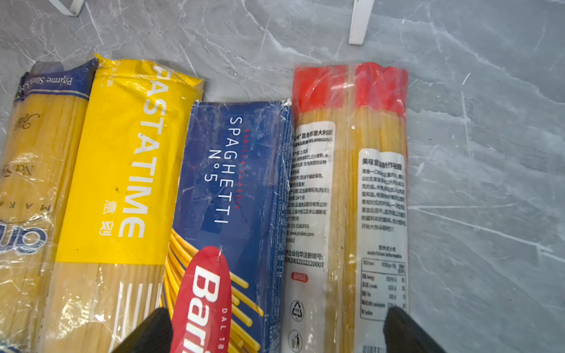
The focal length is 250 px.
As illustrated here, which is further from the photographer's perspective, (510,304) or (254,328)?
(510,304)

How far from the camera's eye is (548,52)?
0.203 meters

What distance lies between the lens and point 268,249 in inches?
5.80

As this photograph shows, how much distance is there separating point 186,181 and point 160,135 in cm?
4.8

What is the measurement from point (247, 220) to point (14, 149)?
18.4cm

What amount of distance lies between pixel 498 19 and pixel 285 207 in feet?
0.779

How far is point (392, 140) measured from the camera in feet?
0.548

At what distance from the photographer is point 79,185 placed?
0.578 feet

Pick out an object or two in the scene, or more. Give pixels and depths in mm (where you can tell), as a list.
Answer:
- red-ended clear pack [351, 192]
- Barilla pack [227, 212]: 151 mm

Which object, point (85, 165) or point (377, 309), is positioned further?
point (85, 165)

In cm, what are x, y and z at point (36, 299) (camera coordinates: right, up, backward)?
(-16.2, -7.5, -16.4)

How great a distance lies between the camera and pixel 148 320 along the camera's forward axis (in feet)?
0.267

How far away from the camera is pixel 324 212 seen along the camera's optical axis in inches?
6.16

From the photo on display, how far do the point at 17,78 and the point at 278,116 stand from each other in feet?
0.882

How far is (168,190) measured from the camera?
0.582 ft

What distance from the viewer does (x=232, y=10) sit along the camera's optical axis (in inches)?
9.48

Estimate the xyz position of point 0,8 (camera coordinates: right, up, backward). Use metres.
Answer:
(-0.303, 0.170, -0.268)
